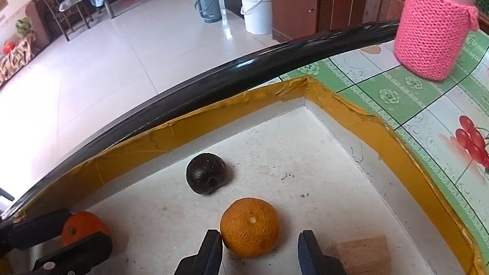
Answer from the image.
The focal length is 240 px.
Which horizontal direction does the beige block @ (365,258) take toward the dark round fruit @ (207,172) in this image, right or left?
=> Left
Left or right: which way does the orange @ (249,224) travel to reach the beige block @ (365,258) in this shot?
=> Right
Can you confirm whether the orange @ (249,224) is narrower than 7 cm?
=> Yes
